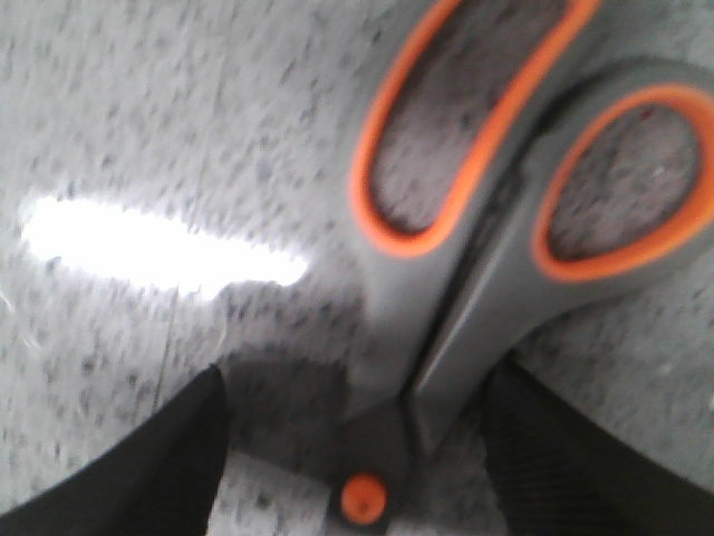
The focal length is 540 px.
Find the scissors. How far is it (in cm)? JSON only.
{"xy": [447, 312], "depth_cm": 11.5}
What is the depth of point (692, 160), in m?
0.112
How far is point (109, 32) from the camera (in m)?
0.108
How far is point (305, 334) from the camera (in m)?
0.117
